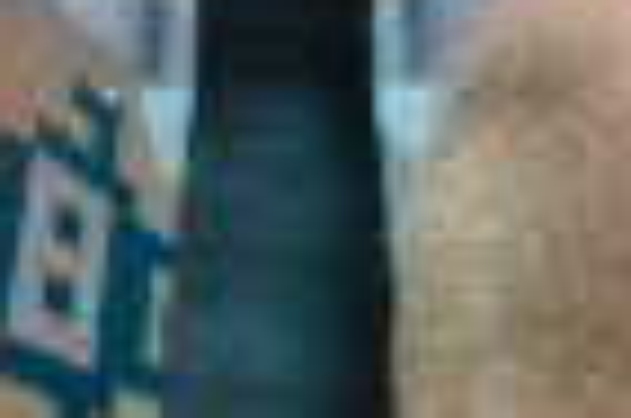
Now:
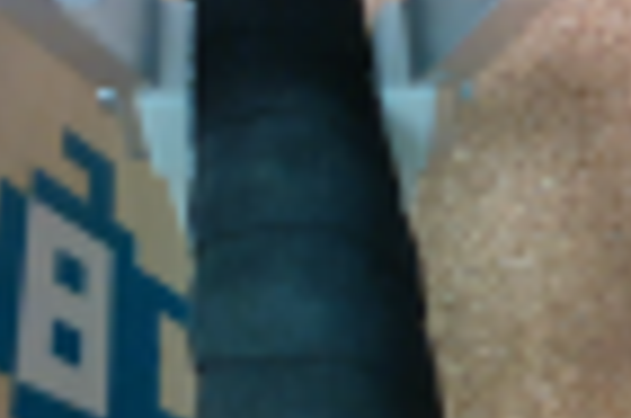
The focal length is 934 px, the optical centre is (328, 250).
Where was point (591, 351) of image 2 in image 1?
out of view
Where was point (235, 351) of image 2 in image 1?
moved
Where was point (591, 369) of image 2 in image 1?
out of view
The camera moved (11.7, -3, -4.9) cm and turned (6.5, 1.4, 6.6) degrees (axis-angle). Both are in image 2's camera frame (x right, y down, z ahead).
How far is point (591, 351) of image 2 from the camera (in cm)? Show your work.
In image 1: out of view, so can't triangulate
Depth ≈ 26.6 cm
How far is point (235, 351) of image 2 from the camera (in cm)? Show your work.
In image 1: it moved, so can't triangulate
Depth ≈ 12.4 cm
